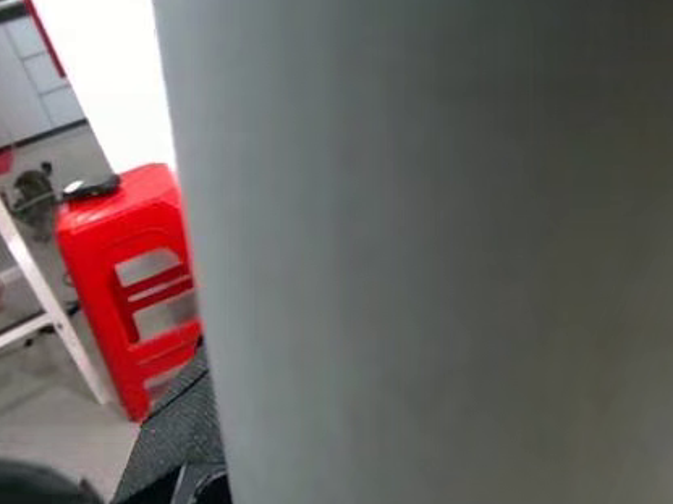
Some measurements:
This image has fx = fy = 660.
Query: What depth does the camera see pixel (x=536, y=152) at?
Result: About 41 millimetres.
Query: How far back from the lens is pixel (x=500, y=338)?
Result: The camera is 48 millimetres from pixel (x=500, y=338).
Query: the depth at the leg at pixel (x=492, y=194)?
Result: 43 millimetres from the camera.
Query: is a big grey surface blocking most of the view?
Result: Yes, it fills the right side.
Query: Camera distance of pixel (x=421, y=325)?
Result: Roughly 49 millimetres from the viewpoint.
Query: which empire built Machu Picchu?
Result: The Inca Empire built it in the 15th century.
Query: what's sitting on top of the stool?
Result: A small black object.
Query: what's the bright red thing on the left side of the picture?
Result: A plastic stool.
